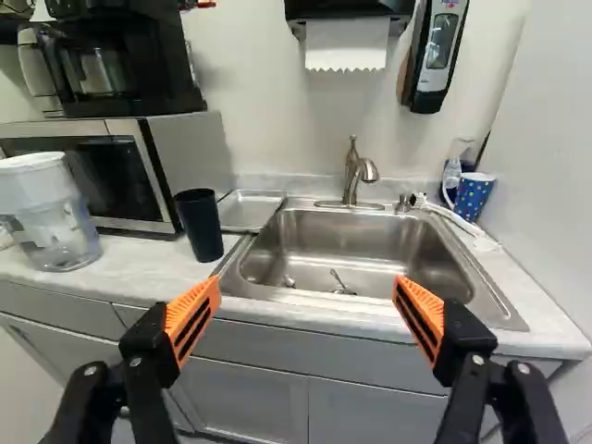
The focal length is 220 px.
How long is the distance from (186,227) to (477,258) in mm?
718

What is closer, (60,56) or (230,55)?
(60,56)

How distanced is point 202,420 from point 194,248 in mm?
671

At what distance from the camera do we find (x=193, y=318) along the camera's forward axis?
141mm

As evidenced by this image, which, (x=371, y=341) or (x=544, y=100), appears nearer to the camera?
(x=371, y=341)

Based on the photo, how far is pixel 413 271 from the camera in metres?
0.798

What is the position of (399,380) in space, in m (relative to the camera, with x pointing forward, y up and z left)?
(0.477, -0.327, -0.206)

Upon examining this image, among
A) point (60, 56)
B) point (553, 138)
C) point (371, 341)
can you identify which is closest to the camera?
point (371, 341)

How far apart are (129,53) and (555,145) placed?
103.3 cm

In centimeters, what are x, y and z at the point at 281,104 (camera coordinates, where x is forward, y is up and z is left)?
(80.6, 46.0, 8.3)

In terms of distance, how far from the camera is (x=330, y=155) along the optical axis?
0.870 meters

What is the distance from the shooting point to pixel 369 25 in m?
0.525

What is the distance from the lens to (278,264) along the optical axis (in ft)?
2.674

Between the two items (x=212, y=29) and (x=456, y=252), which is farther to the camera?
(x=212, y=29)

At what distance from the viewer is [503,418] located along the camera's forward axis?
9.8 cm

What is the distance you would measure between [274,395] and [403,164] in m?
0.882

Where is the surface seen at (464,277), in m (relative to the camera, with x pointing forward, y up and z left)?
(0.506, -0.107, -0.370)

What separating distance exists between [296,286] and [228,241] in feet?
0.943

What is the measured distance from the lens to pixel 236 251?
0.601m

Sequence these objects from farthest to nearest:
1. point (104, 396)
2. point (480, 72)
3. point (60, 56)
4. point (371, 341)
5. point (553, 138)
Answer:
point (480, 72) → point (60, 56) → point (553, 138) → point (371, 341) → point (104, 396)

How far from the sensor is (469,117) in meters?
0.738

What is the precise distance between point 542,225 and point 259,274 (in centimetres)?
70.3

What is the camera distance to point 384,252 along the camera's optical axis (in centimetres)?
83.5
